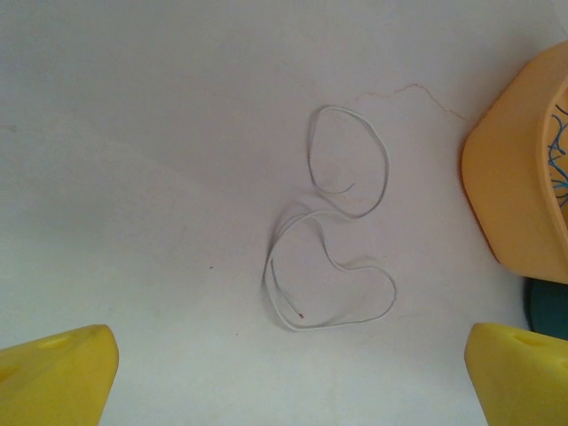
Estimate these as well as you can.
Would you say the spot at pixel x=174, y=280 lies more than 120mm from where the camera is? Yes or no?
yes

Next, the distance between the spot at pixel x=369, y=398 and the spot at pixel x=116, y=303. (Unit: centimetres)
16.4cm

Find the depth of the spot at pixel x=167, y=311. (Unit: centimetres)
15.5cm

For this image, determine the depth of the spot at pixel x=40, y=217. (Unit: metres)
0.131m

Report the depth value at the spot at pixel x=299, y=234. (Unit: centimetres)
19.4cm

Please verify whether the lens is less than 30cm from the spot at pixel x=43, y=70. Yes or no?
yes

